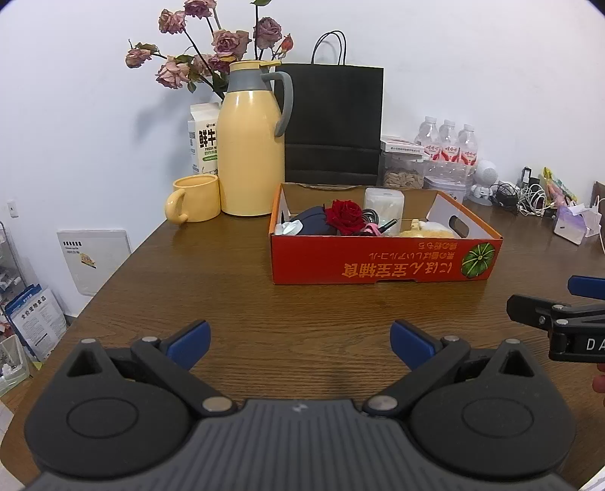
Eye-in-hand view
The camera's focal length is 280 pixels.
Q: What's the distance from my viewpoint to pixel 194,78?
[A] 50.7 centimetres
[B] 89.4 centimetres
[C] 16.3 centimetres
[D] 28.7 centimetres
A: A
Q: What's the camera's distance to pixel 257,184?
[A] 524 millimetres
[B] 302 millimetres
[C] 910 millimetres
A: A
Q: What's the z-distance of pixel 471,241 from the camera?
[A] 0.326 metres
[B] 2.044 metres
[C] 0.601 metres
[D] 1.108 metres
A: A
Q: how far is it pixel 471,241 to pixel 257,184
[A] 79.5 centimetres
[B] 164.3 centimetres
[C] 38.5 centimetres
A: C
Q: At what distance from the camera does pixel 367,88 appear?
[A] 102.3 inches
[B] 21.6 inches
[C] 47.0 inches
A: B
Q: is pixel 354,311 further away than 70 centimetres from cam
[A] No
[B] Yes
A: A
